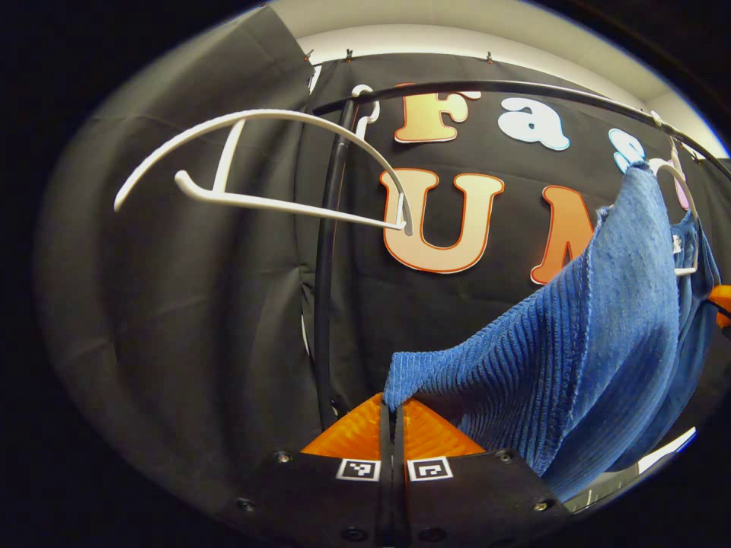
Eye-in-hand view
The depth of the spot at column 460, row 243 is 0.580 meters.
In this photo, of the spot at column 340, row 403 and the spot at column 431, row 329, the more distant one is the spot at column 340, row 403.
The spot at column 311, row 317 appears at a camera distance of 0.692 meters.
